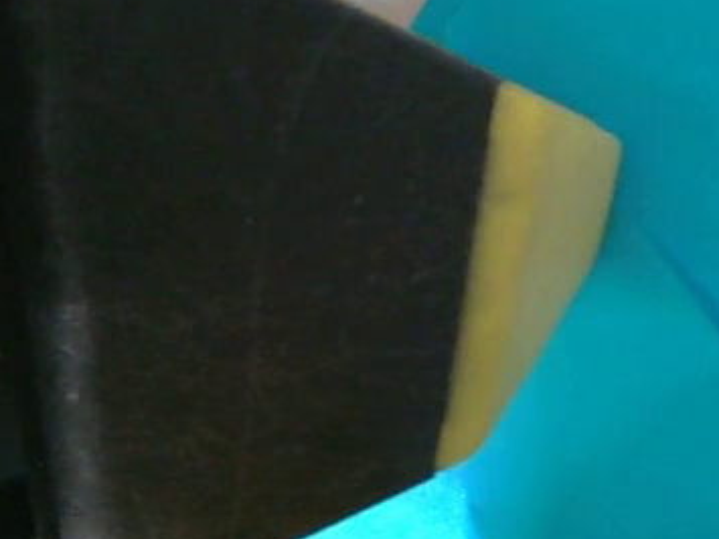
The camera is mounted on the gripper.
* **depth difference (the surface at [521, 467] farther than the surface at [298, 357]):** 46 millimeters
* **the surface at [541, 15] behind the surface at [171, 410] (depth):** 43 millimeters
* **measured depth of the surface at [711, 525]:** 94 millimeters
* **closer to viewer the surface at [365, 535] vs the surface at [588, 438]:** the surface at [588, 438]
